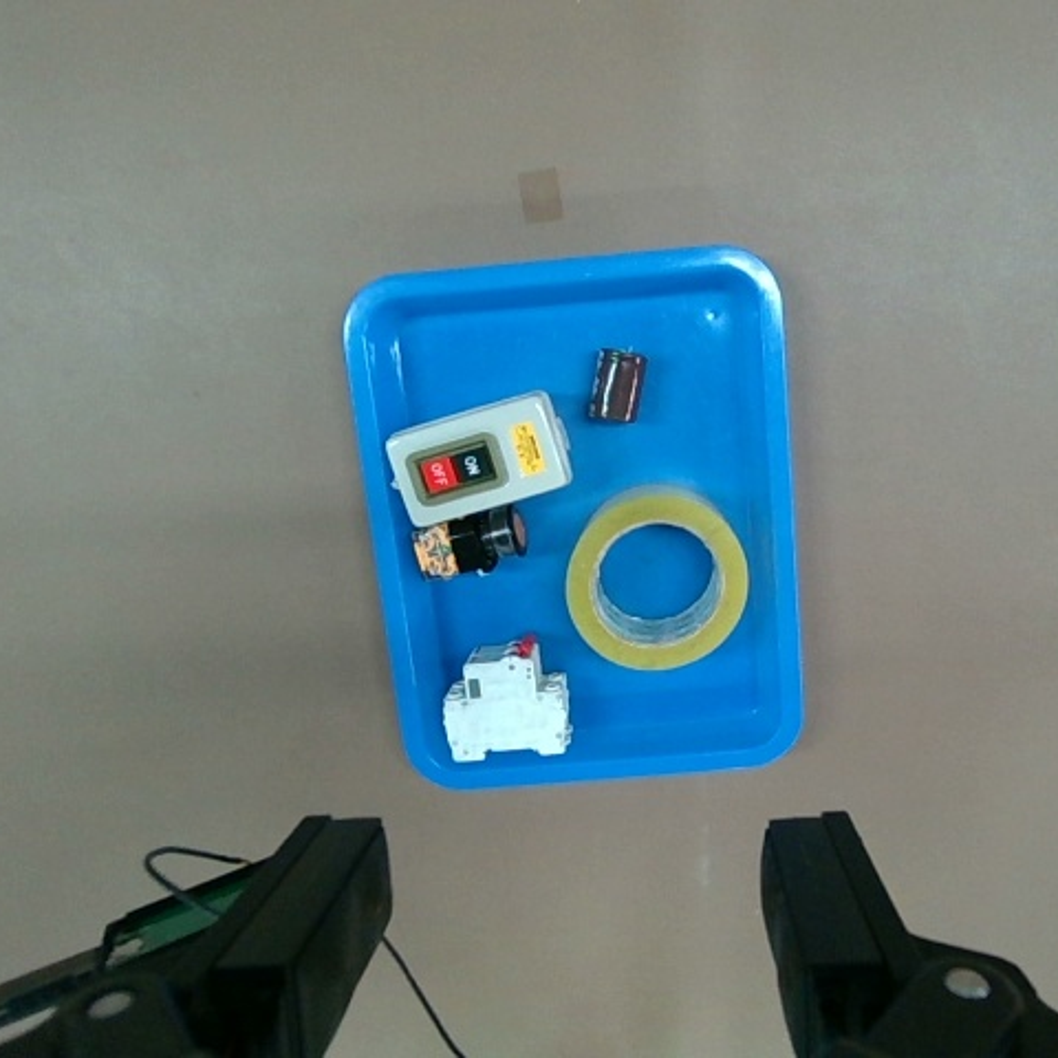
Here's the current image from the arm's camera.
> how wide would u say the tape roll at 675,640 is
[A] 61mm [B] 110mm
[B] 110mm
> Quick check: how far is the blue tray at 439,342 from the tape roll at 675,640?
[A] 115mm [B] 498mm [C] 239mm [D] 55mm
[C] 239mm
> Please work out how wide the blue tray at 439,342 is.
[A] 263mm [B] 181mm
[A] 263mm
